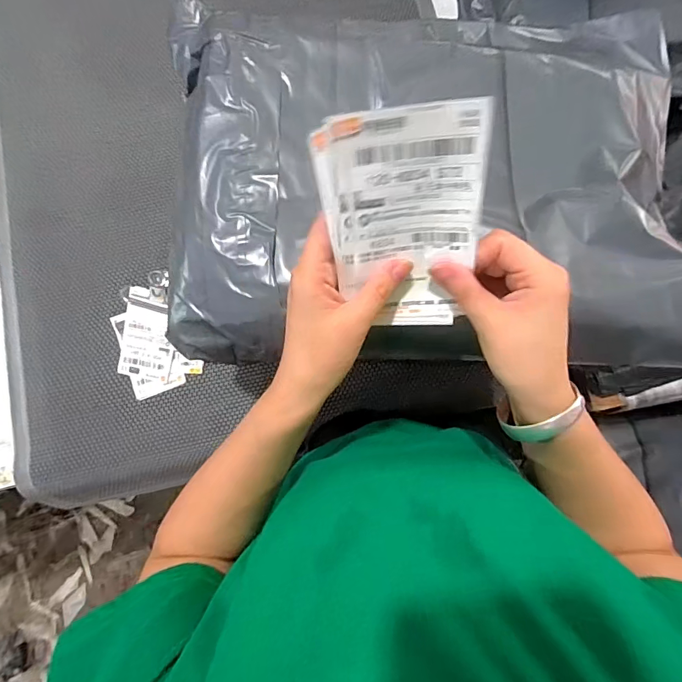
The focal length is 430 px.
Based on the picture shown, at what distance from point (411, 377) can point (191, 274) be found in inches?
12.26

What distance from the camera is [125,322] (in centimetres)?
63.1

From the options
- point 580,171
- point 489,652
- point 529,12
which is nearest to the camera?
point 489,652

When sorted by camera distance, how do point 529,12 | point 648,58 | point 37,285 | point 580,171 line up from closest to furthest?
point 580,171, point 648,58, point 529,12, point 37,285

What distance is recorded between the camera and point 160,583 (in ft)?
1.017

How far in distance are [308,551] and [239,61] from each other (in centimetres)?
40.0

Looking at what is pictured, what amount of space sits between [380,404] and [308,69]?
0.383 metres

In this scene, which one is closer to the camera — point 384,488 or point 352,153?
point 352,153

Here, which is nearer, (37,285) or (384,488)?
(384,488)

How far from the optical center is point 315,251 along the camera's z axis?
10.47 inches

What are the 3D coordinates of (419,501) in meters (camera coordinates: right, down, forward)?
(0.053, 0.108, 0.290)

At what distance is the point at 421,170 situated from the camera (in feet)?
0.787

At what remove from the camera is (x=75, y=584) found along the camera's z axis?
4.308ft

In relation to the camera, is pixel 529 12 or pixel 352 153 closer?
pixel 352 153

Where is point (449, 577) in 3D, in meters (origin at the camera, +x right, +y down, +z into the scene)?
(0.061, 0.132, 0.242)

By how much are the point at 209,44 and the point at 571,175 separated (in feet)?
1.123

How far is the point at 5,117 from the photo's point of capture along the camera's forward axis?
72.5 cm

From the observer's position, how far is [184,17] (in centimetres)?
40.8

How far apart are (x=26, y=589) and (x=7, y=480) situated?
0.969 m

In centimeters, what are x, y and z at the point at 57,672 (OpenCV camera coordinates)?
(-18.1, 21.2, 27.6)

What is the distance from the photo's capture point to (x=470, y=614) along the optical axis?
0.223 m

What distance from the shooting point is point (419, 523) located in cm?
27.4

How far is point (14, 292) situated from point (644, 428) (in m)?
1.047
